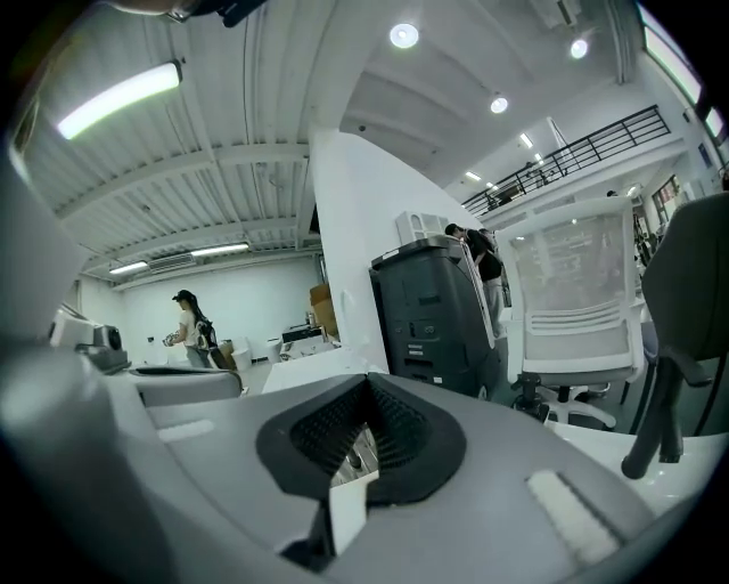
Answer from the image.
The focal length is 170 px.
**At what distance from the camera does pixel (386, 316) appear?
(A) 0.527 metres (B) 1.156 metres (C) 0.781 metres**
(B)

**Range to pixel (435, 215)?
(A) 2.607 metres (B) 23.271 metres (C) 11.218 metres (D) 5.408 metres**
(A)

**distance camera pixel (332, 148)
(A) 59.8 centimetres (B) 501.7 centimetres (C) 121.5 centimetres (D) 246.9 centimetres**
(C)

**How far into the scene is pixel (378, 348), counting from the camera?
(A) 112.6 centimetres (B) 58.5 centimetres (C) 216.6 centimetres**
(A)

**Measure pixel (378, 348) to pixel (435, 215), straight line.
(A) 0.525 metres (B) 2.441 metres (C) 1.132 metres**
(B)

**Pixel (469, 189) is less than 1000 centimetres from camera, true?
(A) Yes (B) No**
(A)

